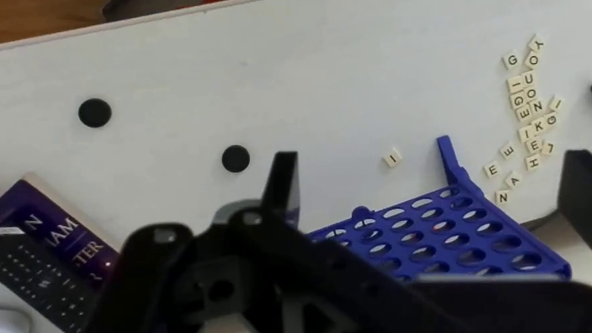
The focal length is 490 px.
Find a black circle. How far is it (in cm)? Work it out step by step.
Position in the image: (95, 111)
Endpoints: (79, 118), (110, 107)
Size in the image = √((110 − 79)² + (118 − 107)²) = 33 px
Physical size ≈ 3.3 cm
Distance from the camera = focal length × physical size / size in the image = 490 × 3.3 / 33 = 49.0 cm
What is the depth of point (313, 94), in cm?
57.6
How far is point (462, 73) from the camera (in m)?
0.61
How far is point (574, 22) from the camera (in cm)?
62.3
